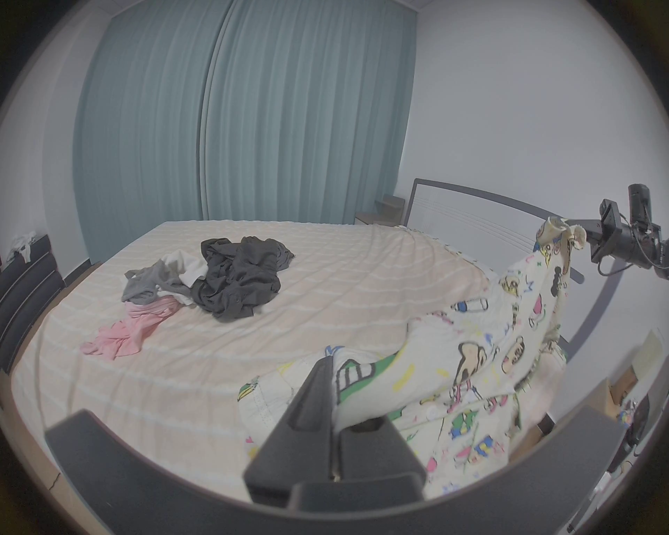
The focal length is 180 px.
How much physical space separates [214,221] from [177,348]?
3.510 ft

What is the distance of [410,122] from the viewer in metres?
1.30

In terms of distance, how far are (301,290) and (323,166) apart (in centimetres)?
121.7

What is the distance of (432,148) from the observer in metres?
1.12

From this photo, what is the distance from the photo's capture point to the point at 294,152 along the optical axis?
1.26 meters

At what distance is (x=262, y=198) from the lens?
137.5cm

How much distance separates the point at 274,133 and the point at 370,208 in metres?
1.12

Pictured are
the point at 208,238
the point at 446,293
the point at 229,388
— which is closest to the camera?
the point at 229,388

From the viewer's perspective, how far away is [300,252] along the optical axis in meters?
0.82

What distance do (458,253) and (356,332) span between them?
2.577 feet

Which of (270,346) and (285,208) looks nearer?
(270,346)

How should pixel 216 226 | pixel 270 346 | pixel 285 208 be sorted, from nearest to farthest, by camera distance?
pixel 270 346, pixel 216 226, pixel 285 208

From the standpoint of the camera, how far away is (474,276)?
605 millimetres

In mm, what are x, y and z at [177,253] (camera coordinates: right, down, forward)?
(-414, -37, 388)

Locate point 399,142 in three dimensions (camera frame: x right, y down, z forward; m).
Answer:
(0.622, -1.177, 1.434)

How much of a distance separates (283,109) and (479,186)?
1454mm

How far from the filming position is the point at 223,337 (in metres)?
0.36

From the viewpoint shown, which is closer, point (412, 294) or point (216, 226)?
point (412, 294)

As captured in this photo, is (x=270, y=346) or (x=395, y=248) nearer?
(x=270, y=346)

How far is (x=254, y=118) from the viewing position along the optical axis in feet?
3.42

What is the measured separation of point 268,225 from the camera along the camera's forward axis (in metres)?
1.12

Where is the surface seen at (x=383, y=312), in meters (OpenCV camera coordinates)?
(0.146, 0.131, 0.508)

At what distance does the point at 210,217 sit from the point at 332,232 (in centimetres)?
104.8
